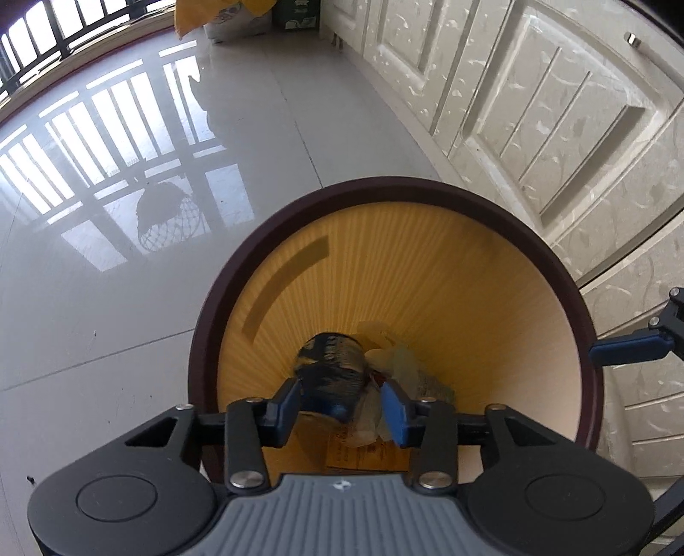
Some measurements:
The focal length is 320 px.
**Question:** Find the distance between the spot at pixel (249, 365) and the camera. No need to be exact. Write numbers in words.
**Answer:** eight inches

**Question:** Compare the depth of the spot at pixel (259, 294) and the spot at pixel (295, 141); which is closer to the camera?
**Answer:** the spot at pixel (259, 294)

**Question:** distance from the spot at pixel (249, 365) to the spot at pixel (565, 222)? No need to be exact. Write numbers in words.
**Answer:** fourteen inches

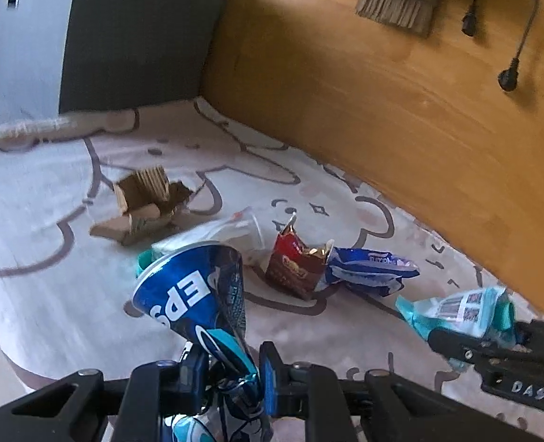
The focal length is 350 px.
**Question:** Find the distance between the spot at pixel (336, 169) and the camera. No need to be exact. Write numbers in words.
**Answer:** twenty-seven inches

**Question:** Compare the depth of the spot at pixel (466, 312) and the spot at pixel (290, 352); which is closer to the camera?
**Answer:** the spot at pixel (466, 312)

**Question:** distance from the spot at pixel (133, 333) to the spot at pixel (479, 33)? No need to be exact. Write numbers in words.
**Answer:** twenty-six inches

